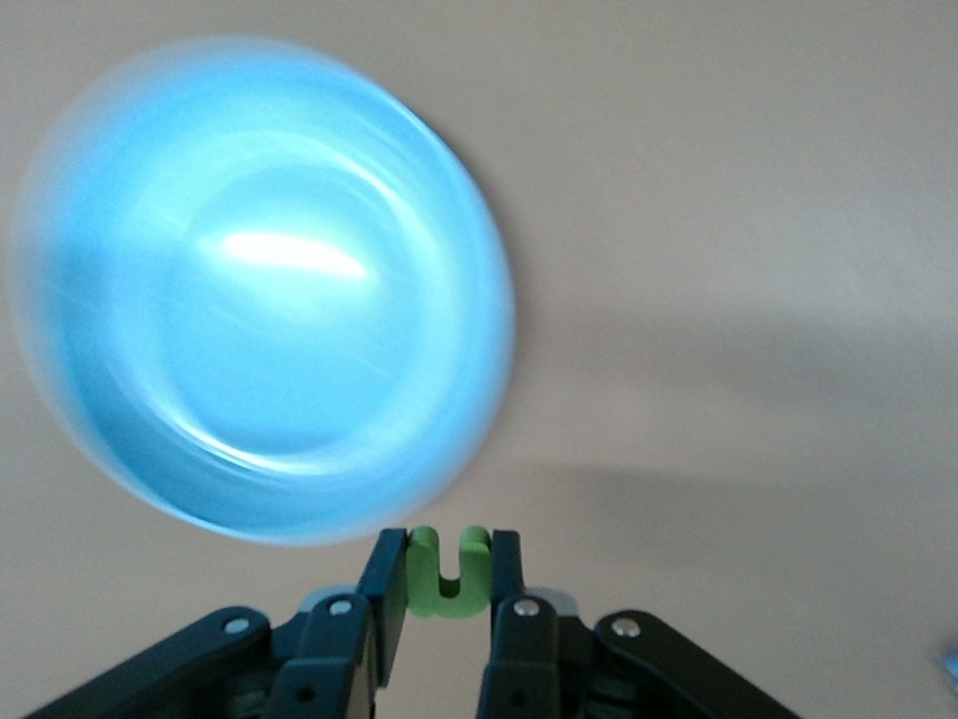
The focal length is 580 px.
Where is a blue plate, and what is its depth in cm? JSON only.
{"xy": [264, 292], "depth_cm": 25.9}
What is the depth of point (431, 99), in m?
0.246
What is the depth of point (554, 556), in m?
0.269
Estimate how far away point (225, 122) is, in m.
0.239
